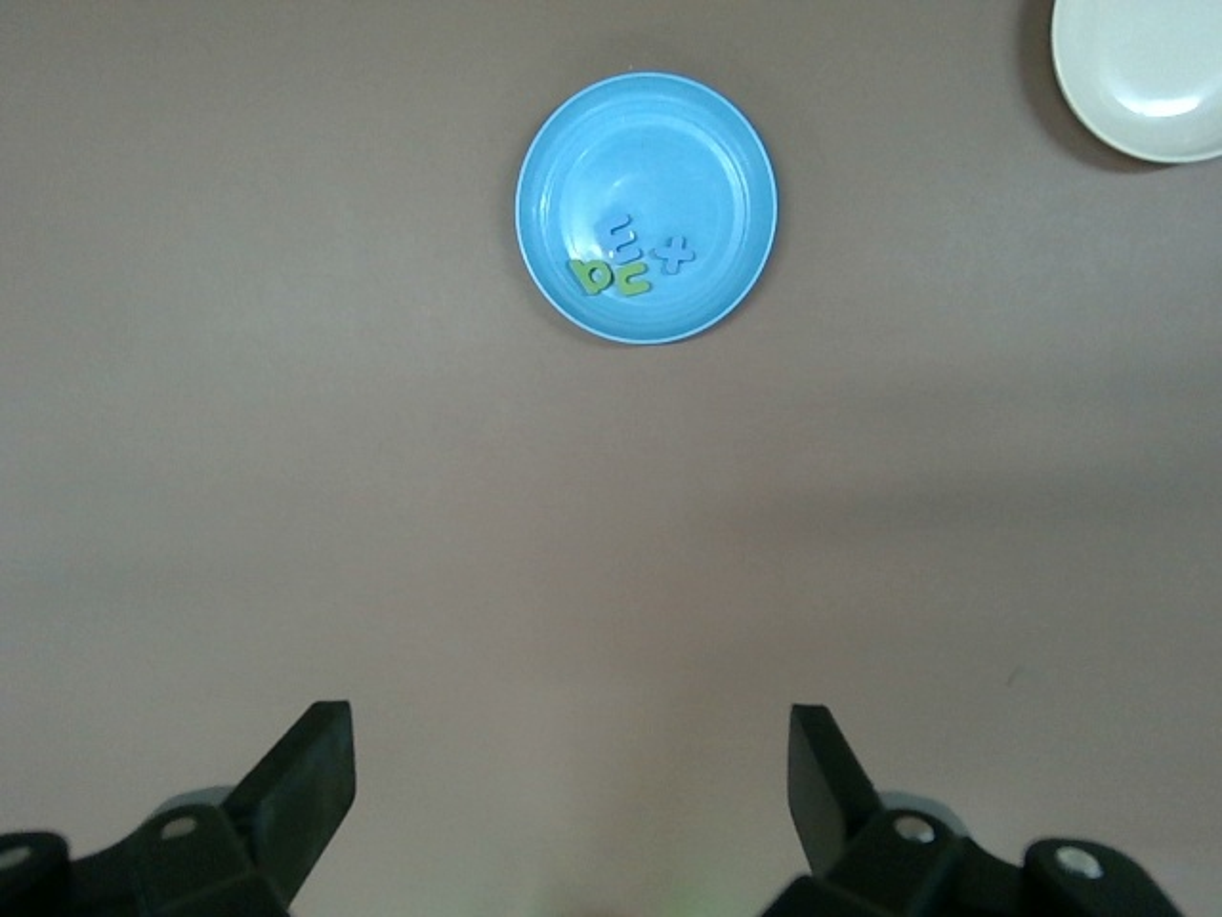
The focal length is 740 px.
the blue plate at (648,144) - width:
7.9 inches
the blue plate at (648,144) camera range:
22.5 inches
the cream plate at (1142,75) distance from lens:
21.6 inches
